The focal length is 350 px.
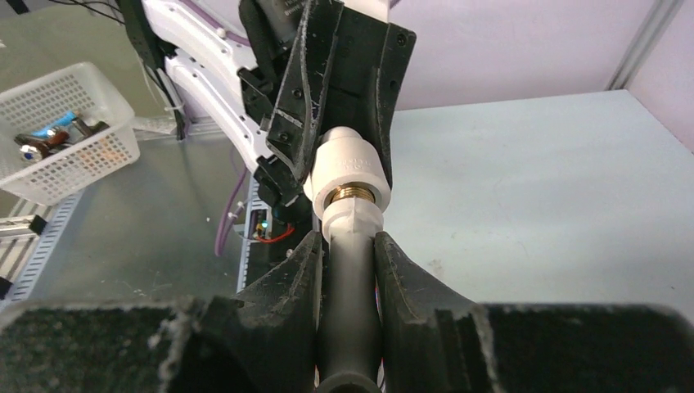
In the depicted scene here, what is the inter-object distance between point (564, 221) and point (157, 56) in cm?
67.2

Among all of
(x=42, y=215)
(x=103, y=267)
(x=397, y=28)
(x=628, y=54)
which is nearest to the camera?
(x=397, y=28)

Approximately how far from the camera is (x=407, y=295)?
81mm

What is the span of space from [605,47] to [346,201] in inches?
35.39

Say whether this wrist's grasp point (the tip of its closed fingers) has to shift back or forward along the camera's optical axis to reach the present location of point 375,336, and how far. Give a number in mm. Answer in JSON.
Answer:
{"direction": "back", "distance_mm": 46}

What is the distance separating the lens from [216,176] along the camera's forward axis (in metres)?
0.699

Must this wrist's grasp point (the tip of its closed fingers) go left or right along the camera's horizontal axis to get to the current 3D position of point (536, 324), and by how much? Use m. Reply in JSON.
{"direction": "right", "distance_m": 0.018}

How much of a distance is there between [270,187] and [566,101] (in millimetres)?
699

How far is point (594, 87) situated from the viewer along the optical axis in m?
0.843

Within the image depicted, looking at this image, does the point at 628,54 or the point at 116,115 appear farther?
the point at 628,54

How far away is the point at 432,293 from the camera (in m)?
0.083

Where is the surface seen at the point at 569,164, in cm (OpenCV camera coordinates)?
(41.9, -6.1, 66.8)

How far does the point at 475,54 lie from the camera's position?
0.758 m

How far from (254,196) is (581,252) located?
1.832ft

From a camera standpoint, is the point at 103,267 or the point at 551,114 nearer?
the point at 103,267

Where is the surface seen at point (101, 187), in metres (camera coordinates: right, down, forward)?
(-0.496, -0.018, 0.697)

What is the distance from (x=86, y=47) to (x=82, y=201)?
344 mm

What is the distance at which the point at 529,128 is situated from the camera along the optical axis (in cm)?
73.9

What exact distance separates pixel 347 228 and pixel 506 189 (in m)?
0.575

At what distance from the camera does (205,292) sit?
1.762ft

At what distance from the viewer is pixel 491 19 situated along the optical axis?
0.701 m

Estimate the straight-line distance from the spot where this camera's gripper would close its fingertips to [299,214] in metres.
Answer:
0.443

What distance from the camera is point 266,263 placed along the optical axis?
562 mm

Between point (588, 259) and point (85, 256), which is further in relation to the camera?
point (85, 256)

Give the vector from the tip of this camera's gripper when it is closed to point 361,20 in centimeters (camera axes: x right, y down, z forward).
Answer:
(0.8, -13.1, 7.7)

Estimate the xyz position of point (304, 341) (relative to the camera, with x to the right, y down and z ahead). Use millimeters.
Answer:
(-12, 38, 93)

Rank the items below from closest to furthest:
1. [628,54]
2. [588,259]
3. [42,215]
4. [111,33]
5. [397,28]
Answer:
[397,28]
[588,259]
[42,215]
[111,33]
[628,54]
